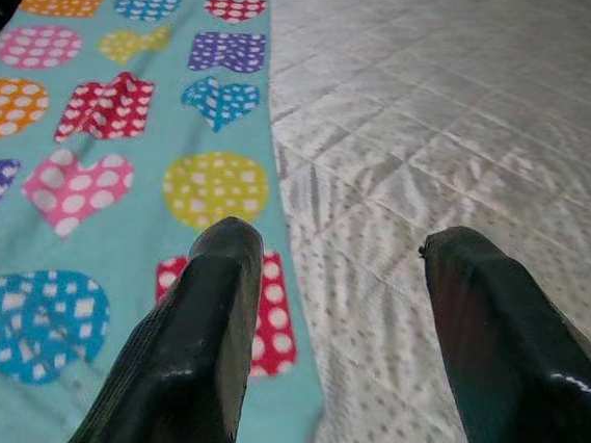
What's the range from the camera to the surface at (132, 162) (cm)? 56.7 cm
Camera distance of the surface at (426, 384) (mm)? 408 mm
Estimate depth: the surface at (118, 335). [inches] 16.2 in
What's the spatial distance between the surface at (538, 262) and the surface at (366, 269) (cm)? 21.9 cm
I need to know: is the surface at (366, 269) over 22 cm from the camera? Yes
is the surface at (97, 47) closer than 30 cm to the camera No
